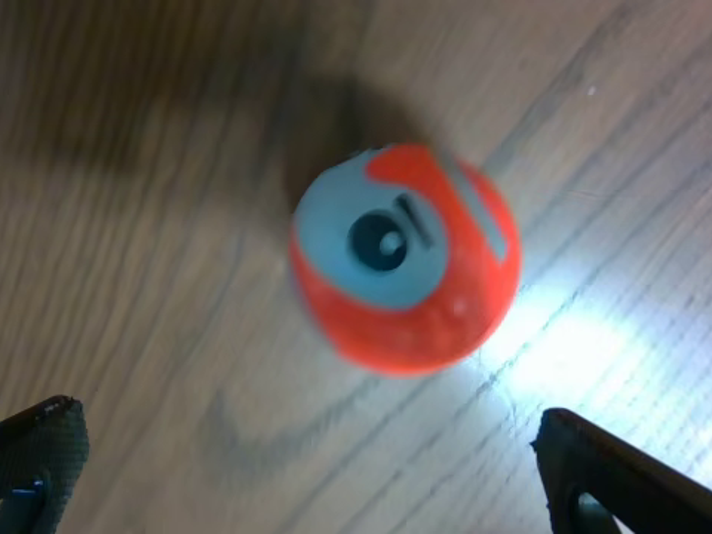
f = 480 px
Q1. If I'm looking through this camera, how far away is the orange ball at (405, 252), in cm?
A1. About 10 cm from the camera.

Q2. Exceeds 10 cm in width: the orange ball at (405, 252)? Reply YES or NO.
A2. NO

